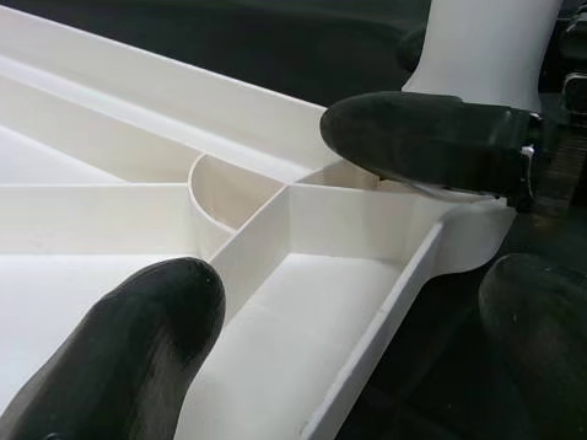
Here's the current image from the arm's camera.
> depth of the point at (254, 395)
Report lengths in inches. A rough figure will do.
6 in
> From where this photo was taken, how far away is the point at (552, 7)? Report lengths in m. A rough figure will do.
0.14 m
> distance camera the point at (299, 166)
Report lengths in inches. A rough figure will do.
9 in
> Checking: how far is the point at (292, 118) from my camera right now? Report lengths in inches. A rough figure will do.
8 in
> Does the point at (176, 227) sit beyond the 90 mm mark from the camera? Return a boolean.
true
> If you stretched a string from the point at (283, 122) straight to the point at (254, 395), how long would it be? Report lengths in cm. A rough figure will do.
11 cm
